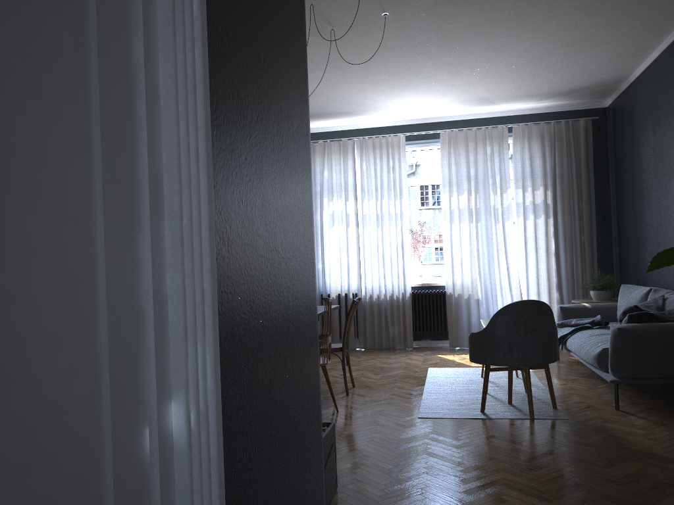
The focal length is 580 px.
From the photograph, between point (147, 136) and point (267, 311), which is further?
point (267, 311)

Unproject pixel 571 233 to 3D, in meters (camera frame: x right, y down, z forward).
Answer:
(2.86, -0.35, 7.12)

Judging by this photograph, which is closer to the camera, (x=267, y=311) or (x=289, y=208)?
(x=267, y=311)

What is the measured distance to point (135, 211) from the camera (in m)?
1.01

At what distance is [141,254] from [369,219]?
665cm

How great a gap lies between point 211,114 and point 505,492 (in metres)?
2.25

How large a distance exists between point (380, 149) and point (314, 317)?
5.68 m

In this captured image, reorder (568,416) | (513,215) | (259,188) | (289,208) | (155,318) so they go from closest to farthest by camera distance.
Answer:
1. (155,318)
2. (259,188)
3. (289,208)
4. (568,416)
5. (513,215)

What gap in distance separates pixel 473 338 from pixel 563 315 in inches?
92.1

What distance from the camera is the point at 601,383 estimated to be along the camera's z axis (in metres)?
4.98

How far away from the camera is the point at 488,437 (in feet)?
11.7

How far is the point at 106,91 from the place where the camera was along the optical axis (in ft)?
3.08

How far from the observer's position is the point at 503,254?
288 inches

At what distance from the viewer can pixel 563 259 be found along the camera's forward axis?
7.18 m

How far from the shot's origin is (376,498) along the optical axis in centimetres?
270

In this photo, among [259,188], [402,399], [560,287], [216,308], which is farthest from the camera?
[560,287]

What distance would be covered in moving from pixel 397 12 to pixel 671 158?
285 centimetres

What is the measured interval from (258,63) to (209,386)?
97 centimetres

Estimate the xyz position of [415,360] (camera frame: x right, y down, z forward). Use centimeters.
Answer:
(89, 112, 663)

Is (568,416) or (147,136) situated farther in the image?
(568,416)

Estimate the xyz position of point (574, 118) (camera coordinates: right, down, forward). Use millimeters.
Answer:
(2988, -1799, 7329)

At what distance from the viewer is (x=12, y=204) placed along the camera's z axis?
74 cm

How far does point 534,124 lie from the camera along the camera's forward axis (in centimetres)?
725
